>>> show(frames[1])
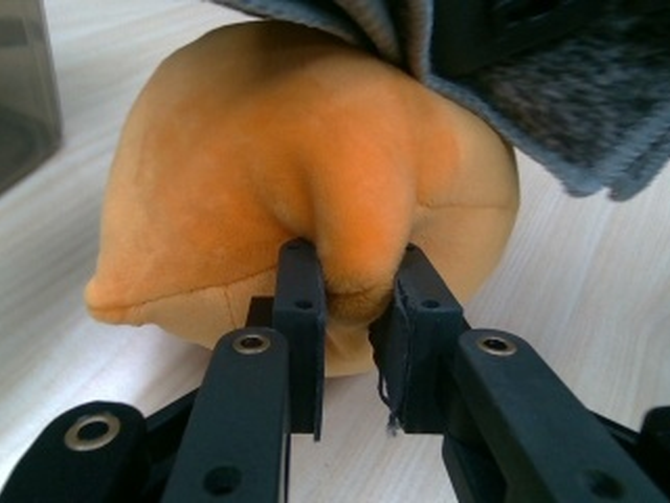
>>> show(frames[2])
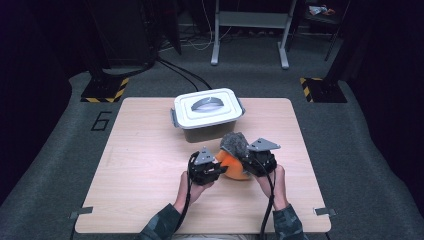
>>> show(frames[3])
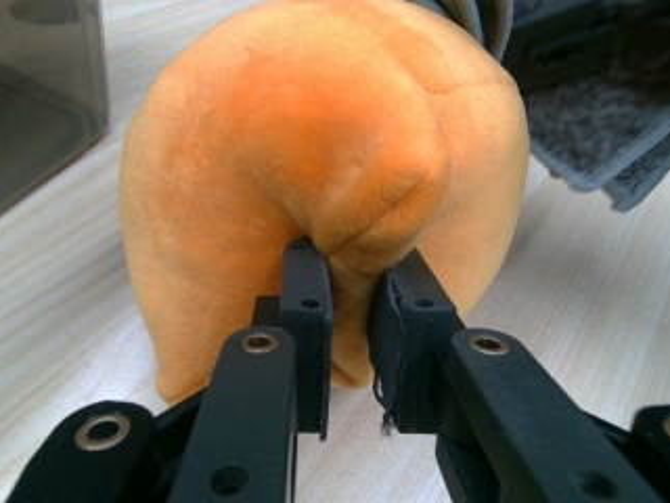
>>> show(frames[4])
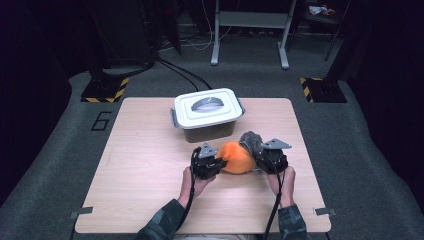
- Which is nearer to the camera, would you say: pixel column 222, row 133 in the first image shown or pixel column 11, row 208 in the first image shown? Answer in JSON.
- {"answer": "pixel column 222, row 133 in the first image shown"}
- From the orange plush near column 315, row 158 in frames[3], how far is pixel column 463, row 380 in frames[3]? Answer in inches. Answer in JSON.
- {"answer_in": 1.9}
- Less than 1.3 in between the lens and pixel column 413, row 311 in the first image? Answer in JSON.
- {"answer": false}
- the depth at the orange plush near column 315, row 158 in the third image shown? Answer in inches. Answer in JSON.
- {"answer_in": 3.5}
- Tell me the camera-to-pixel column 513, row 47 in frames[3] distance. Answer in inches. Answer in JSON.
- {"answer_in": 5.8}
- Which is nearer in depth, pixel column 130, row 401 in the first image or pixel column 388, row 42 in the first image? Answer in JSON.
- {"answer": "pixel column 388, row 42 in the first image"}
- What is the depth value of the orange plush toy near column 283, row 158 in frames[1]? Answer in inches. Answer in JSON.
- {"answer_in": 3.6}
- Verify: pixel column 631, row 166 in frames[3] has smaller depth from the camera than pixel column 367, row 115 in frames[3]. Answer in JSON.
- {"answer": false}
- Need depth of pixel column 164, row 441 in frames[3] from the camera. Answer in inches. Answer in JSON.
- {"answer_in": 2.4}
